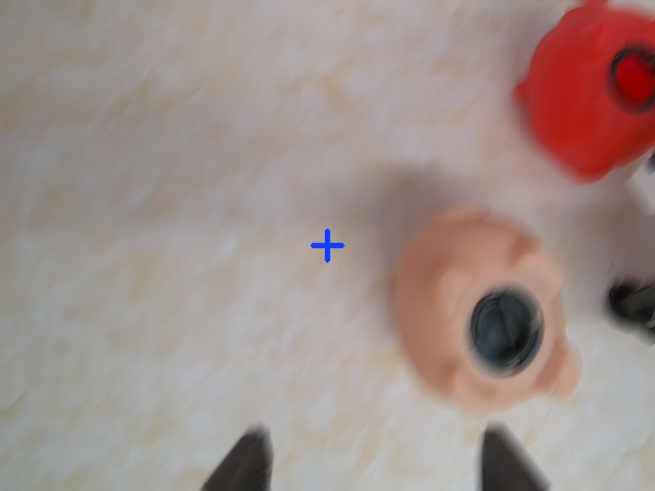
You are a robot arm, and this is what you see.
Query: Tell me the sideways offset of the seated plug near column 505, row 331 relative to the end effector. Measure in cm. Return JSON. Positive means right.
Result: {"right_cm": 7.6}
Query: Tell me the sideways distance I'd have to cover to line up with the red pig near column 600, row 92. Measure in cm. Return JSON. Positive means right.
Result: {"right_cm": 15.9}
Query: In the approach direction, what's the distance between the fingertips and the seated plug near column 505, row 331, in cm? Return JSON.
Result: {"estimate_cm": 11.6}
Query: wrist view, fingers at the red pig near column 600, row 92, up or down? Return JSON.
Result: {"estimate": "up"}
